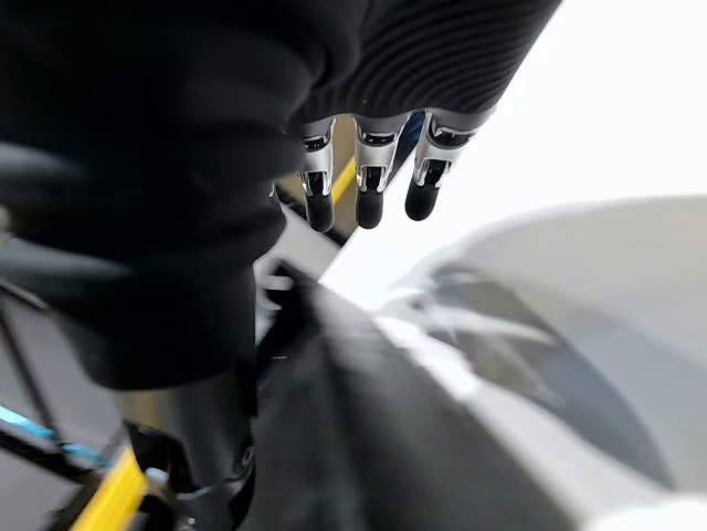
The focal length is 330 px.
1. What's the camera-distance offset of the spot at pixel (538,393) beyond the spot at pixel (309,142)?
around 22mm
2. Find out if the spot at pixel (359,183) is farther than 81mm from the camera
yes
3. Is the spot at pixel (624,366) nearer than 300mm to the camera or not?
yes
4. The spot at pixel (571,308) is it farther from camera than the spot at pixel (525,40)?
yes
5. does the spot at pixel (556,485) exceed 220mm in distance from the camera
no
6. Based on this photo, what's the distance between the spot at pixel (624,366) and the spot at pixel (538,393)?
around 35mm
